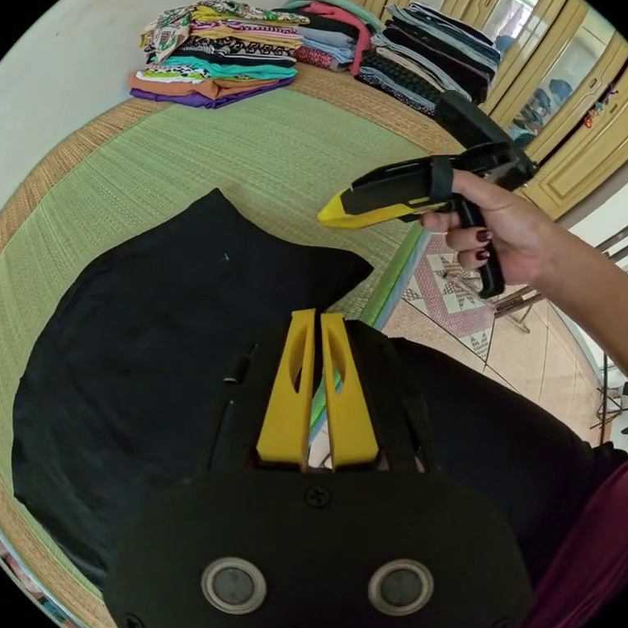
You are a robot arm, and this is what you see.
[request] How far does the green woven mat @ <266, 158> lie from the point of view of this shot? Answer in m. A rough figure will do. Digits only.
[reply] 0.47
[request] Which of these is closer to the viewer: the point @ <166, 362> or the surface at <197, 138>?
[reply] point @ <166, 362>
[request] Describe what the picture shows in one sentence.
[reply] A person holds a black and yellow gripper over a green woven mat, where a black garment lies spread out in front of stacks of folded clothes.
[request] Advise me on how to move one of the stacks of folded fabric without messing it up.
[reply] Support it from underneath with both hands.
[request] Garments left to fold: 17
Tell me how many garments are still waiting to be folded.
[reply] There are 17 garments left to fold.
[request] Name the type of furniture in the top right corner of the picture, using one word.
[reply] Cabinet
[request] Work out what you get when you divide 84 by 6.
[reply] It comes to 14.
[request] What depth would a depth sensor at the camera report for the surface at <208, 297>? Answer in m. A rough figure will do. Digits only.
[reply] 0.30
